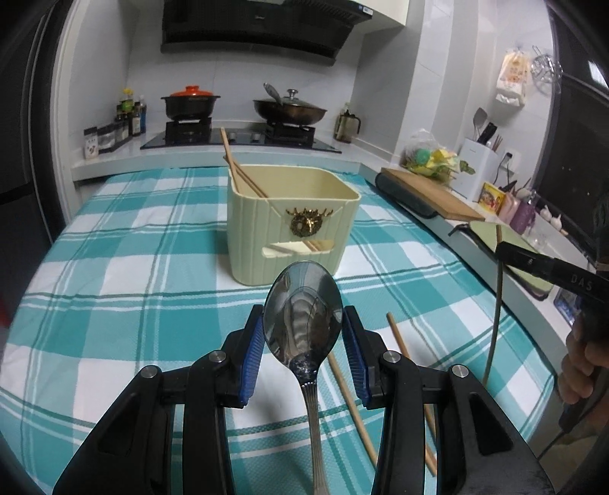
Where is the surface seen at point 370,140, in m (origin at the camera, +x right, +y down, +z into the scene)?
(0.344, -0.566, 1.065)

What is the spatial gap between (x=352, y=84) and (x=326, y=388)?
1456 millimetres

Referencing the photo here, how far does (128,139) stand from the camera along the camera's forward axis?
70.7cm

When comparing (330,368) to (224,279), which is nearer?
(330,368)

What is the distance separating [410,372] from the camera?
6.4cm

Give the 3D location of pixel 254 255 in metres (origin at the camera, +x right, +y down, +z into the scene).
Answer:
(-0.057, 0.004, 0.274)

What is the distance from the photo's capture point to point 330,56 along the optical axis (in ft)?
2.918

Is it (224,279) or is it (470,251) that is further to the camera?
(470,251)

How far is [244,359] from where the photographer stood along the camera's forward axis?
0.077 m

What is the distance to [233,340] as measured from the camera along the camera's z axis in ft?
0.289

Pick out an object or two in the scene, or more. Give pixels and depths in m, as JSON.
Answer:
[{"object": "wok", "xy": [291, 108], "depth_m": 0.768}, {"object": "red-lidded pot", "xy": [190, 102], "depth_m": 0.671}, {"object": "steel spoon", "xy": [302, 328], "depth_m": 0.096}, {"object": "teal checked cloth", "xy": [114, 304], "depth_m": 0.221}, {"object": "cream utensil holder", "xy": [289, 224], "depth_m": 0.263}]

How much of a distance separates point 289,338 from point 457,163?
3.413 feet

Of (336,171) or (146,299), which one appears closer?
(146,299)

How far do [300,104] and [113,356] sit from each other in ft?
3.066

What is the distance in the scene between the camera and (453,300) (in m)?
0.343

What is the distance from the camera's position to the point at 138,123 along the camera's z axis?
0.779m

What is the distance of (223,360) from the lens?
0.073 metres

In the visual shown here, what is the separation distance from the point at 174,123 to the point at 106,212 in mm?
535
